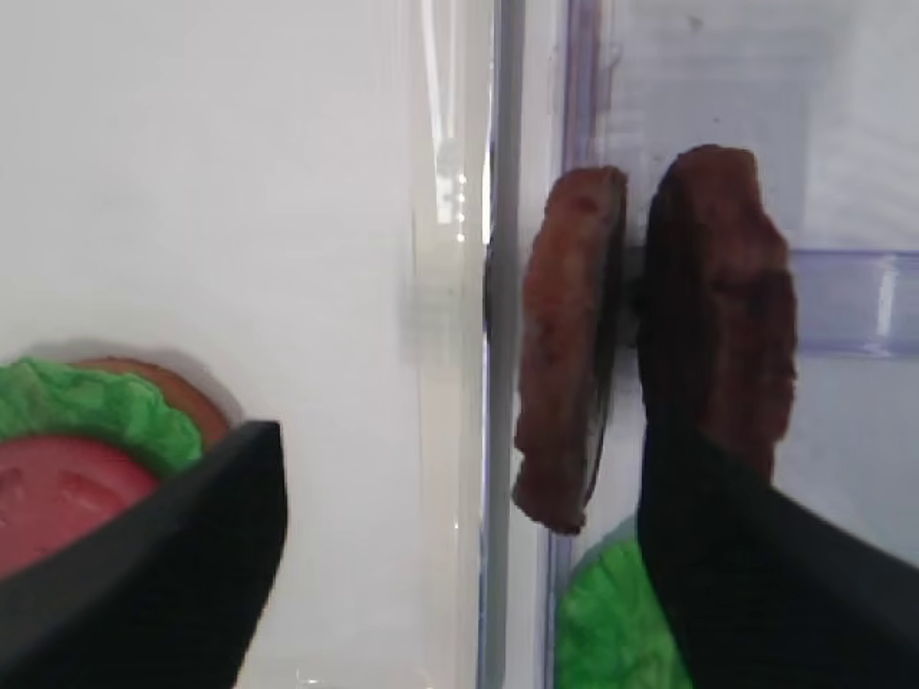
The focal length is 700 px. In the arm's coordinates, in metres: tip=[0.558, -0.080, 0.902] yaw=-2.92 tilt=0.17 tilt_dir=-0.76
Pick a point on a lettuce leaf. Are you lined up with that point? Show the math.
Lettuce leaf: pixel (616, 617)
Where the gripper would land: (493, 319)
Offset right in the image ≈ 0.044 m
Offset up in the image ≈ -0.096 m
Image right, in the arm's axes = (cos(yaw), sin(yaw)) = (cos(-2.92), sin(-2.92)) = (-0.976, -0.220)
Image up, in the arm's axes = (-sin(yaw), cos(yaw)) = (0.220, -0.976)
Move = offset right × image right + offset up × image up = 0.044 × (-0.976, -0.220) + (-0.096) × (0.220, -0.976) = (-0.064, 0.084) m
Target = tip + move = (0.558, -0.080) + (-0.064, 0.084) = (0.494, 0.004) m
Length of the move = √((-0.064)² + 0.084²) = 0.106 m
Lined up (within 0.02 m)? 0.106 ≥ 0.02, so no
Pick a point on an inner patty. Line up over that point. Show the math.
Inner patty: pixel (570, 346)
Where the gripper would land: (493, 319)
Offset right in the image ≈ 0.020 m
Offset up in the image ≈ 0.016 m (as if seen from straight overhead; perspective puts the point's pixel below the landing spot)
Image right, in the arm's axes = (cos(yaw), sin(yaw)) = (cos(-2.92), sin(-2.92)) = (-0.976, -0.220)
Image up, in the arm's axes = (-sin(yaw), cos(yaw)) = (0.220, -0.976)
Move = offset right × image right + offset up × image up = 0.020 × (-0.976, -0.220) + 0.016 × (0.220, -0.976) = (-0.016, -0.020) m
Target = tip + move = (0.558, -0.080) + (-0.016, -0.020) = (0.542, -0.100) m
Length of the move = √((-0.016)² + (-0.020)²) = 0.026 m
Lined up already (within 0.02 m)? 0.026 ≥ 0.02, so no
